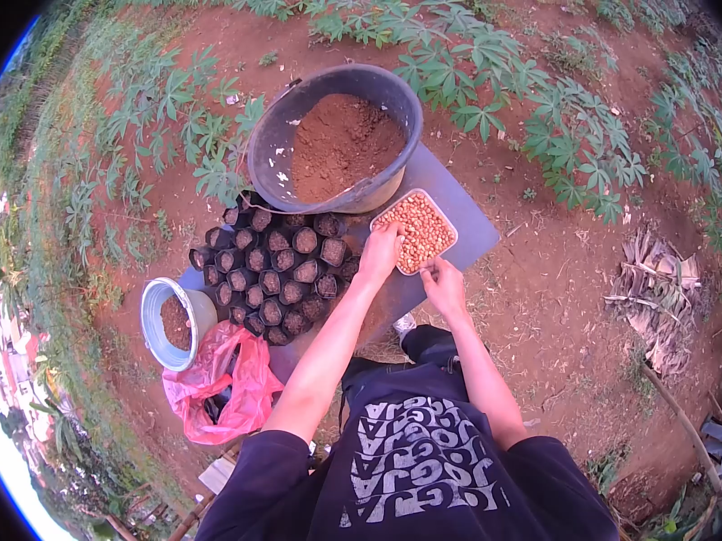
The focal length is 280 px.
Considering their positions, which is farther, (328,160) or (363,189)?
(328,160)

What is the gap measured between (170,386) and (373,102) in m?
0.939

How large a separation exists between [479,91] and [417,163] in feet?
3.570

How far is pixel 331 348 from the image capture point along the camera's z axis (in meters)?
0.399

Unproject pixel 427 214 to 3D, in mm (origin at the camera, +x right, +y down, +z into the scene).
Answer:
(145, -124, 594)

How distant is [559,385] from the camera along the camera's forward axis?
1281 millimetres

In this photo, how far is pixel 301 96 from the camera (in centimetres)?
47.3

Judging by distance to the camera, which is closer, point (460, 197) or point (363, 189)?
point (363, 189)

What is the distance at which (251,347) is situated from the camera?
69.5 cm

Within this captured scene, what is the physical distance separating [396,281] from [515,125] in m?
1.278

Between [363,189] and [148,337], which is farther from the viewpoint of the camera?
[148,337]

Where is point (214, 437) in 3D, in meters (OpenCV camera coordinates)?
(-0.445, 0.489, 0.629)

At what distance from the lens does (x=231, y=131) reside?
58.81 inches

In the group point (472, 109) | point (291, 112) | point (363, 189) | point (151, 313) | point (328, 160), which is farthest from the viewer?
point (472, 109)

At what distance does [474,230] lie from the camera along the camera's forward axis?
57.5cm

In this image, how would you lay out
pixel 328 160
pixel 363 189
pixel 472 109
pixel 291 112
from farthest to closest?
pixel 472 109, pixel 328 160, pixel 291 112, pixel 363 189

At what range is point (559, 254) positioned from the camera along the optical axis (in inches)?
48.41

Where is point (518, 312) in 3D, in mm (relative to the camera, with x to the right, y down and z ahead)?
(834, 220, 1290)

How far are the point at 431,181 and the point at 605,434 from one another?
233.2 cm

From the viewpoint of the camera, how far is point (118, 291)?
1.728 m

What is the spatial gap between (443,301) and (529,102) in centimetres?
149.8

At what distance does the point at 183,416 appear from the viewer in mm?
639

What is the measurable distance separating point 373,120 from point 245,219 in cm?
39.0
